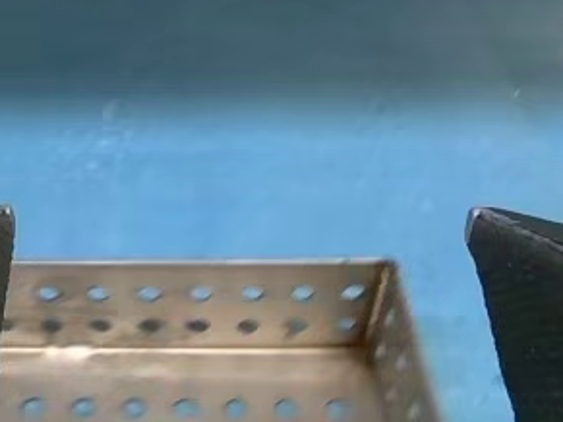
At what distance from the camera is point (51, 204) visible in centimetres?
28.2

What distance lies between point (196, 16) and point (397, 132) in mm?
134

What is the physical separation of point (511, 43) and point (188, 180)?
0.20m

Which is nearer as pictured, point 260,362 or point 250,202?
point 260,362

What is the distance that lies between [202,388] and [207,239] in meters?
0.07

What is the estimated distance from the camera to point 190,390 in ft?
0.74

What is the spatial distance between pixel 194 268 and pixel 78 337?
4.2 cm

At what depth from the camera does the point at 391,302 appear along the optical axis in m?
0.23

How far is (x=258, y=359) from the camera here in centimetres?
23.4

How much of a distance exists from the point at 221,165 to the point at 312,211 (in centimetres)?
4.3

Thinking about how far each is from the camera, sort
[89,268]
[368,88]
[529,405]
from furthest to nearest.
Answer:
[368,88], [89,268], [529,405]

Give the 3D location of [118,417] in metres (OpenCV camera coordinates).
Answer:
(-0.046, 0.059, 0.216)

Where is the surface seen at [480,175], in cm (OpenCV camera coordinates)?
(7.8, -1.5, 32.3)

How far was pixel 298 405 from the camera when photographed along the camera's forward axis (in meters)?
0.23

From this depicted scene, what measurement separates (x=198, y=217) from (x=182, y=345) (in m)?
0.07

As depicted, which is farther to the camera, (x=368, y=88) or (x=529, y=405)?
(x=368, y=88)

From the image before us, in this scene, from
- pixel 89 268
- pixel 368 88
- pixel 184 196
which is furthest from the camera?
pixel 368 88

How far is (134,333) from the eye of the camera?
0.23 meters

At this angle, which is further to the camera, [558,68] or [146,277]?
[558,68]

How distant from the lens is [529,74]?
0.39 meters

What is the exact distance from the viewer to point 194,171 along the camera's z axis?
30.6 cm

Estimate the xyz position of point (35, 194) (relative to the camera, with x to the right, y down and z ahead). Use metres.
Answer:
(-0.095, -0.006, 0.285)

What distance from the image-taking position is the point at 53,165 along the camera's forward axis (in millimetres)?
300
